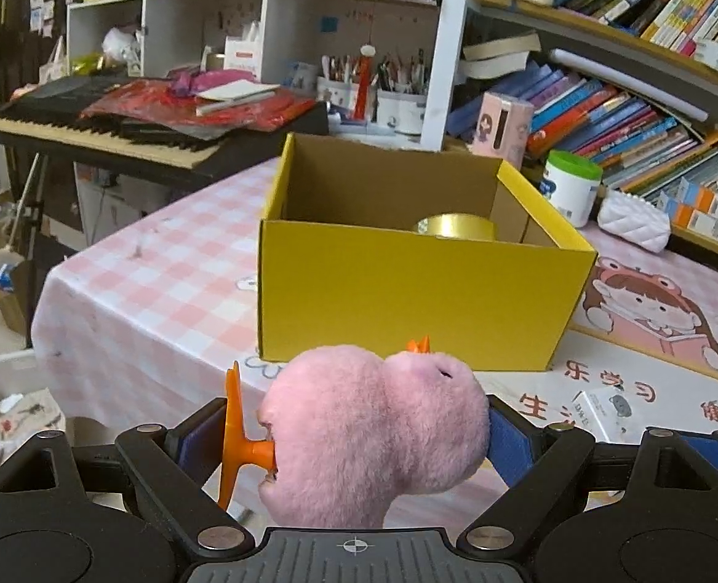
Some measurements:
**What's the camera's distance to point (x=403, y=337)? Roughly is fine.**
33 cm.

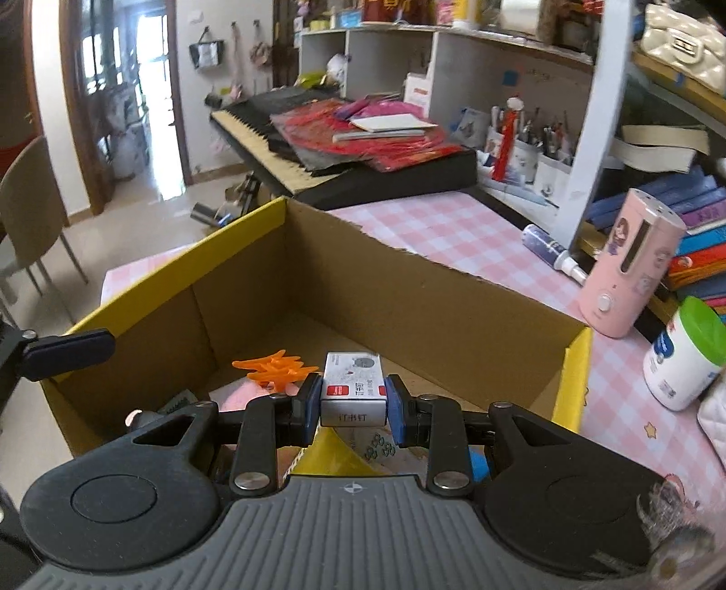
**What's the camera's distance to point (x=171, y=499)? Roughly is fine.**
5 cm.

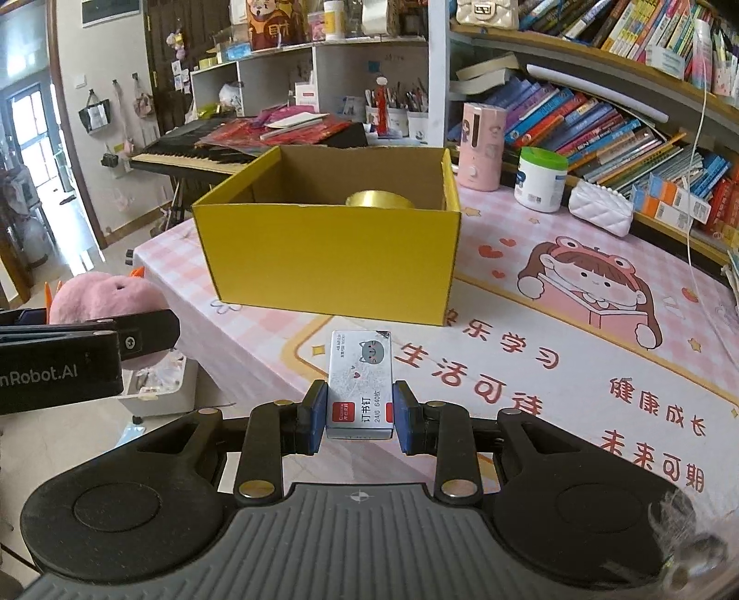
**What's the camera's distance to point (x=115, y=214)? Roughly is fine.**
210 cm.

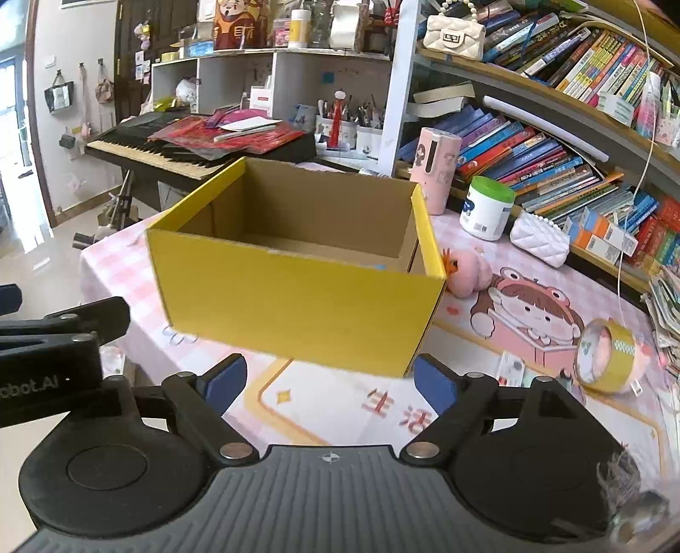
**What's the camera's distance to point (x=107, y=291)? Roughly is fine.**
34 cm.

